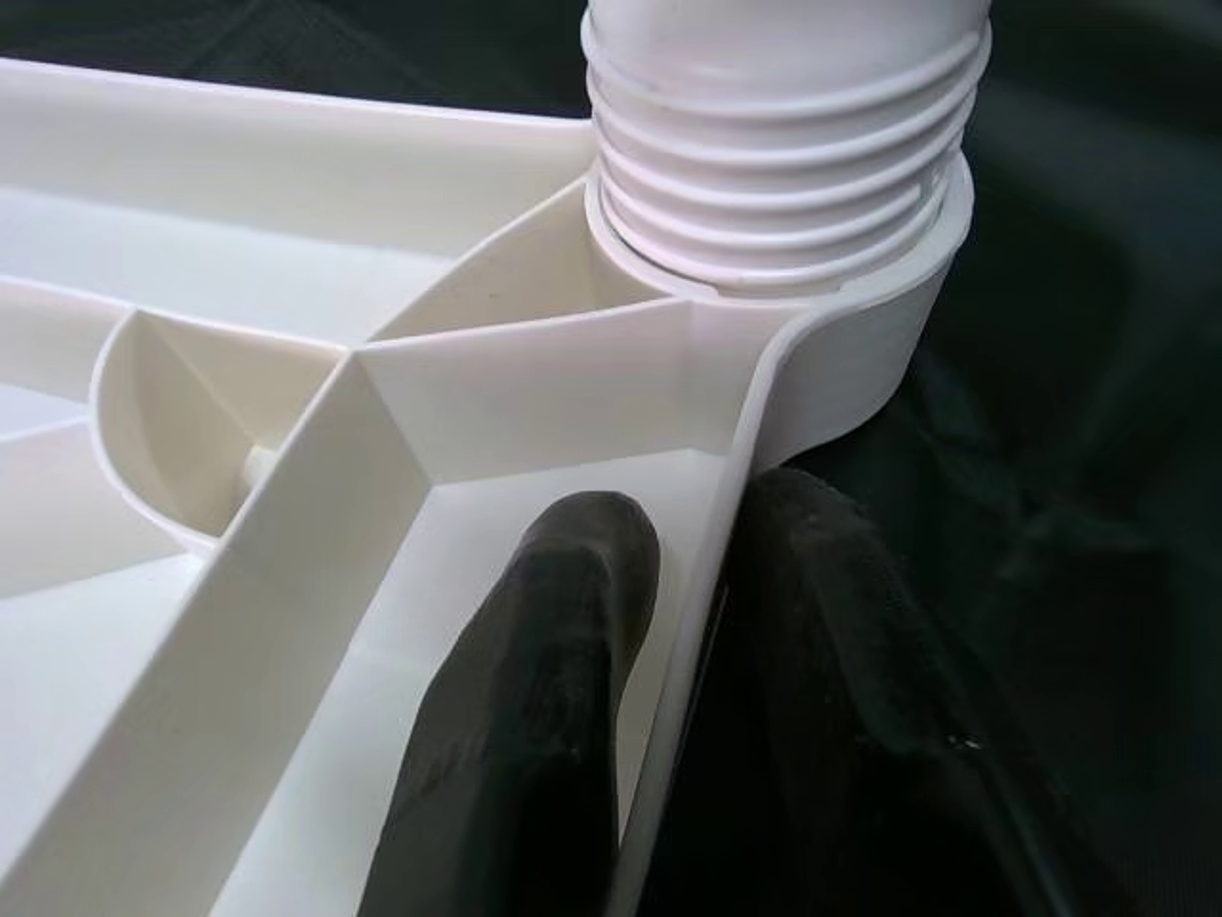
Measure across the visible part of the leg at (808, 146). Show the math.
Real span ≈ 4.5 cm
Endpoints: (598, 146), (955, 146)
Span in the image = 955 − 598 = 357 px
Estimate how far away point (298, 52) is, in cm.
23.8
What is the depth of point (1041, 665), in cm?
10.5
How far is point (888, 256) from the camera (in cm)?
10.5
